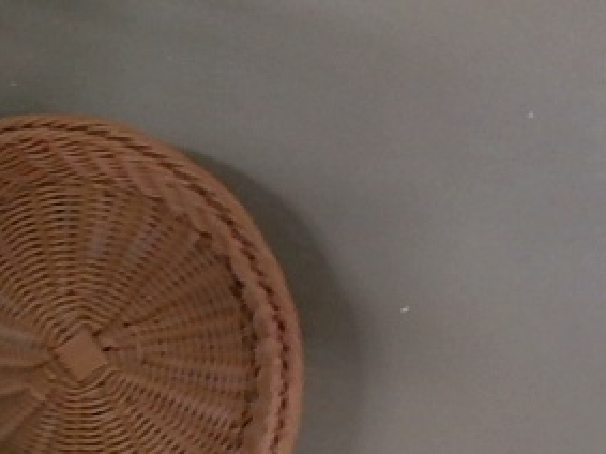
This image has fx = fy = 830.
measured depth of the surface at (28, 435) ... 557 mm
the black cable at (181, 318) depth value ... black cable not found
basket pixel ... (58, 347)
